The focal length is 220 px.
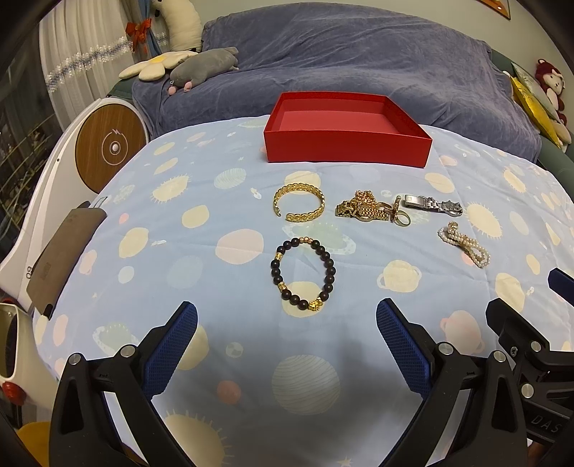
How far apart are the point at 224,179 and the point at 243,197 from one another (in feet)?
0.181

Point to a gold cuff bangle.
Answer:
[299,207]

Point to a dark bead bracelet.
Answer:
(303, 278)

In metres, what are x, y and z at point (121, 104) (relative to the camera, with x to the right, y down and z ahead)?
(-0.795, -0.651, 0.675)

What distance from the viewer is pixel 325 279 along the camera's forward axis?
184 millimetres

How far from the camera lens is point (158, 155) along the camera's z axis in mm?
388

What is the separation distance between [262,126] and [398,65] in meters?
1.036

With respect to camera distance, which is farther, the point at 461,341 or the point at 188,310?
the point at 461,341

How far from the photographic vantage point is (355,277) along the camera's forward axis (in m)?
0.183

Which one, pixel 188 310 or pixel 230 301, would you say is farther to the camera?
pixel 230 301

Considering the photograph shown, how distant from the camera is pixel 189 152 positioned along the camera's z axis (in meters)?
0.371

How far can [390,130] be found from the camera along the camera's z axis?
0.364m

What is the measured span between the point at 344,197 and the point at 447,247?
13.0 cm

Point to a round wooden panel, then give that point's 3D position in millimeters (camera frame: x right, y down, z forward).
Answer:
(109, 147), at (-807, -423, 695)

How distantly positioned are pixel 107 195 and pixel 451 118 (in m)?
1.179

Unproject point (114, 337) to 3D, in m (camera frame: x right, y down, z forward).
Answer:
(-0.173, 0.095, 0.155)

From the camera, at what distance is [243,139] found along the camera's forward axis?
1.218 feet

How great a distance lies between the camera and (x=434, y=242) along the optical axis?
0.197 m

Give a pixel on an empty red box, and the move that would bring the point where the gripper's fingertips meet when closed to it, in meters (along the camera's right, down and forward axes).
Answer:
[346, 147], offset (0.079, -0.161, 0.144)

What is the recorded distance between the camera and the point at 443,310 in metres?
0.151

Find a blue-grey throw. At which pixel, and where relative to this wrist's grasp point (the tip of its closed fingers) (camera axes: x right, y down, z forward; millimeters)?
(359,61), offset (374, -984, 715)

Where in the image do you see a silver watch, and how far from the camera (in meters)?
[432, 205], 0.220 meters

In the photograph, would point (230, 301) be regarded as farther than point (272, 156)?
No
